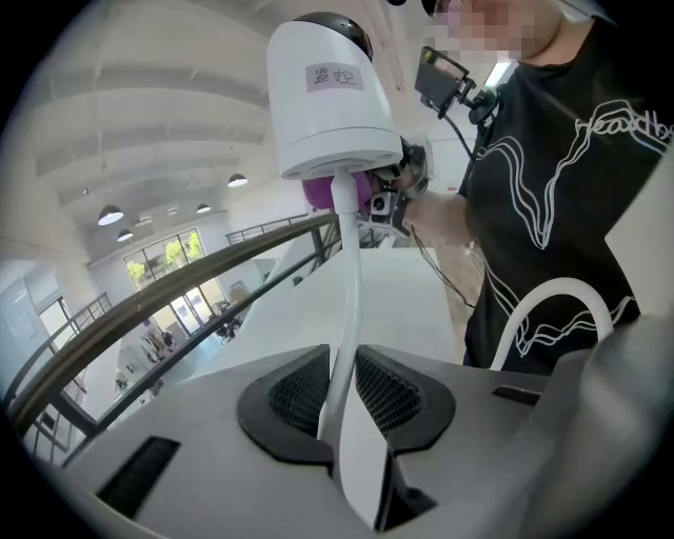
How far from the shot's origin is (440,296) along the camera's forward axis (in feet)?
1.606

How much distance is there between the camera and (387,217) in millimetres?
190

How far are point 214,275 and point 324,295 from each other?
49.0cm

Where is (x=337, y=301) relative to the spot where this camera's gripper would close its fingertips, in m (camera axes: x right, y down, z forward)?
(-0.028, 0.080, 0.509)

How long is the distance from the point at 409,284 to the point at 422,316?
0.600ft

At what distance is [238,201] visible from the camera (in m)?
5.769

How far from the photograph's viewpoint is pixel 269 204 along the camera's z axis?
17.771 feet

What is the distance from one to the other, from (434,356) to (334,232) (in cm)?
449.8

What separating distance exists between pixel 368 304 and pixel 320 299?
0.213 metres

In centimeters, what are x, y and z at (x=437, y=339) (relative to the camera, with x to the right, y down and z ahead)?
(24.0, 18.1, 34.9)

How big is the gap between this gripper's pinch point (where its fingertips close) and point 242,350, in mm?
547

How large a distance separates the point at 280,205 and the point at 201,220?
11.185 feet

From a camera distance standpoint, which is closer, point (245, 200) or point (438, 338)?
point (438, 338)

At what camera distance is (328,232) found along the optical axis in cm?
431.3

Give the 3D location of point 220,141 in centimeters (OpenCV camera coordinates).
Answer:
(-336.5, -350.0, 304.6)

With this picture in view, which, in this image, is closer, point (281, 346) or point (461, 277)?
point (281, 346)

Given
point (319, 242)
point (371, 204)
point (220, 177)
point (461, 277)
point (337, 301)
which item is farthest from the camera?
point (220, 177)

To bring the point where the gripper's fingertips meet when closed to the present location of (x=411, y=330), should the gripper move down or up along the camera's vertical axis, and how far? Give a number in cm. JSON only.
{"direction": "down", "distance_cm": 11.8}

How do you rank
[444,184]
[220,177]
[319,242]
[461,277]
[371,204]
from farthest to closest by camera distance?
[220,177] → [444,184] → [461,277] → [319,242] → [371,204]

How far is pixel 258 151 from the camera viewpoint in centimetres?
432.6

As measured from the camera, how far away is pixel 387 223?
0.192 m

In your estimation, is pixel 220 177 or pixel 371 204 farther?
pixel 220 177

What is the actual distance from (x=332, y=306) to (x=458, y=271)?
2.337m

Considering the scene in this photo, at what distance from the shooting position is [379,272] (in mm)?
753

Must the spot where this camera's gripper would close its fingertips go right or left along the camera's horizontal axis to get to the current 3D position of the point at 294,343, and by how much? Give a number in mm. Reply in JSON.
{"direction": "left", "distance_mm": 157}

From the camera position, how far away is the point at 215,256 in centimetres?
58.4

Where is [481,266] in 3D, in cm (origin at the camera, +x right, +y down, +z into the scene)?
(216.1, -1.7, 201.2)
